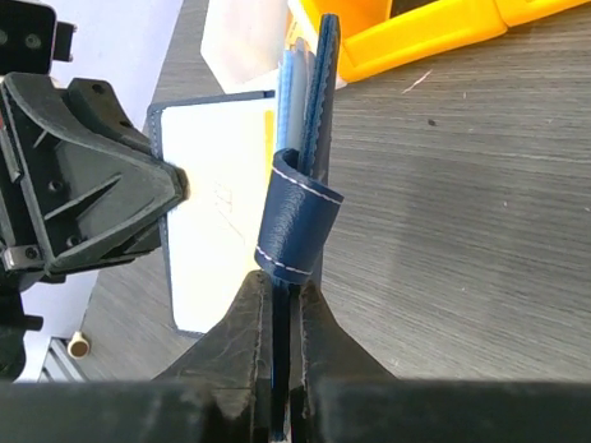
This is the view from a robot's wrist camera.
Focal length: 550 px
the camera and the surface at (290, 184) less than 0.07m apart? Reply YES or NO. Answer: NO
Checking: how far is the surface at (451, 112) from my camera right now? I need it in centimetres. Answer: around 34.7cm
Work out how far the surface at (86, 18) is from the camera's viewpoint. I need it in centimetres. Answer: around 69.9cm
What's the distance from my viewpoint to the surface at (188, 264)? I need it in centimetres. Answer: around 22.5cm
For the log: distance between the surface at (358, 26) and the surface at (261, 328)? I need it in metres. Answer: around 0.326m
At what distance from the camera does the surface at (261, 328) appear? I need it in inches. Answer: around 4.0in
